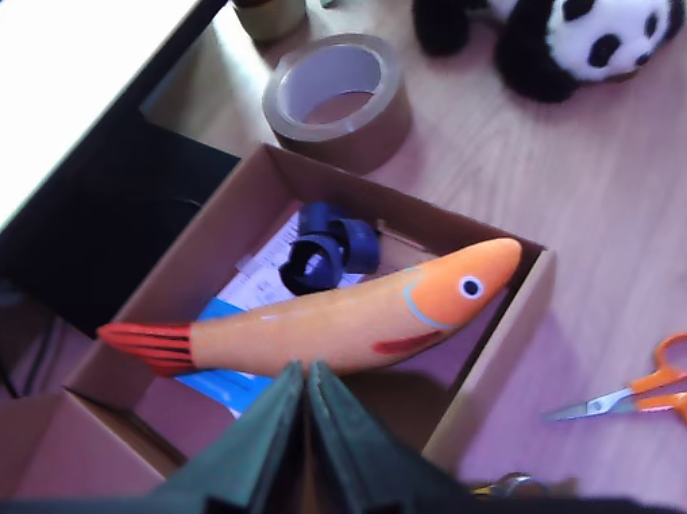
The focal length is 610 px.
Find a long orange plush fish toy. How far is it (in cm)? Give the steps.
Position in the image: (373, 324)
Endpoints: (150, 366), (500, 289)
Span in pixels = √((500 - 150)² + (366 - 289)²) = 358 px
Physical span ≈ 20.7 cm
Distance from the camera = focal length × physical span / span in pixels = 610 × 20.7 / 358 = 35.3 cm
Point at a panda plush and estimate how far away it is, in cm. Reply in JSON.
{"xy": [586, 10], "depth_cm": 39.2}
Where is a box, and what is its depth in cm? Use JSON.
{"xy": [432, 398], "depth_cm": 35.5}
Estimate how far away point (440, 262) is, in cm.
32.4
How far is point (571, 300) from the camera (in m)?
0.359
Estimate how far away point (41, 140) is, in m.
0.371
